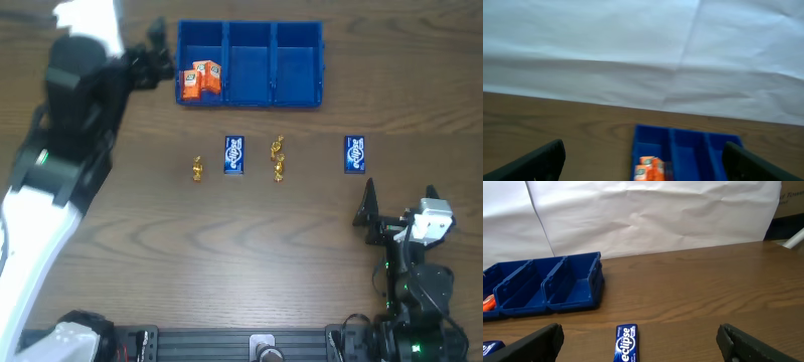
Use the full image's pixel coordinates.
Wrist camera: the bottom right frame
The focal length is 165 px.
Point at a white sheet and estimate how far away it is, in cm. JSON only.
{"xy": [653, 216], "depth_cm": 55.6}
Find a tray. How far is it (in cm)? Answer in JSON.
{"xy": [548, 283], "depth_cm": 35.4}
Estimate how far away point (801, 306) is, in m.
0.327
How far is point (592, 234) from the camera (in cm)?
56.8
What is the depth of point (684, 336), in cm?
29.4
